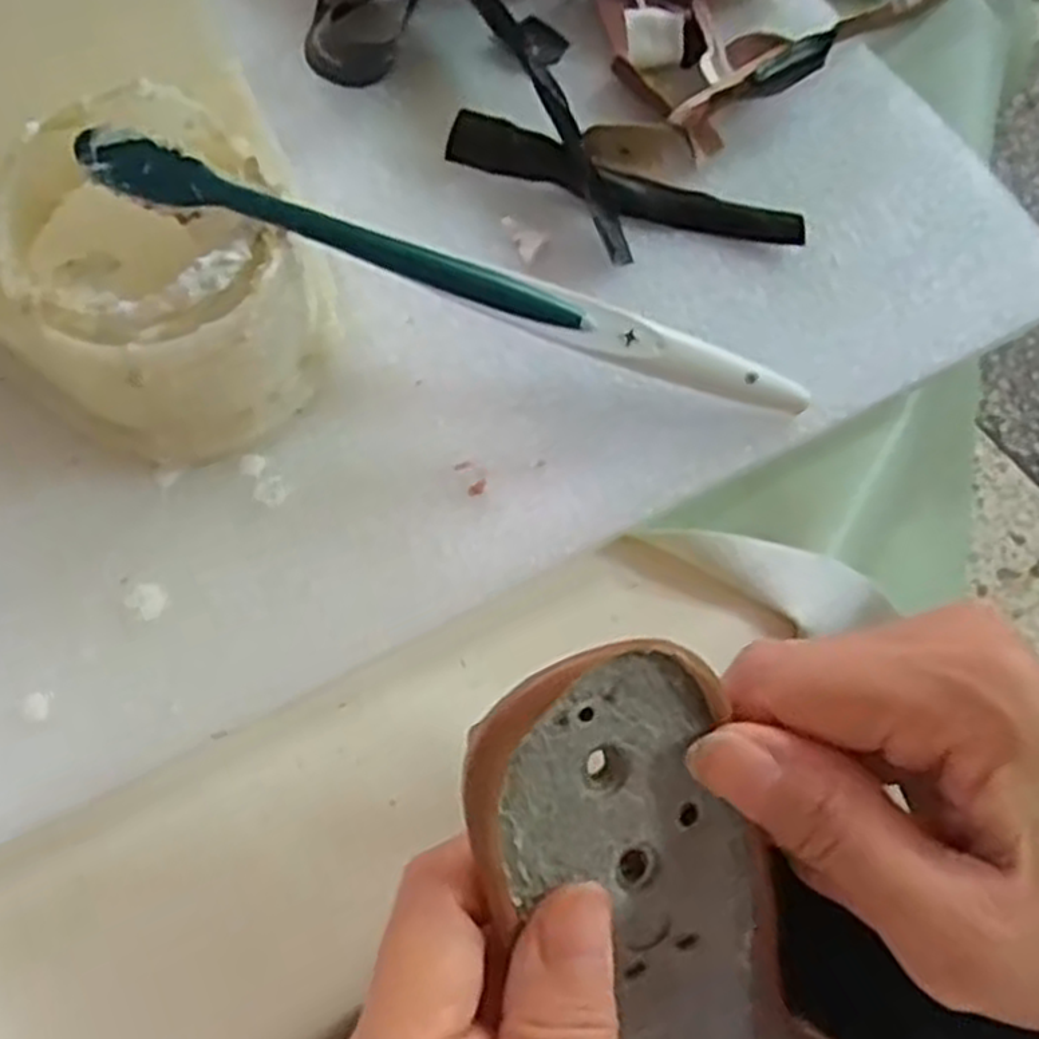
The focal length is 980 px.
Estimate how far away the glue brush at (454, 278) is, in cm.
24.3
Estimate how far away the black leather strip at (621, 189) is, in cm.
29.2
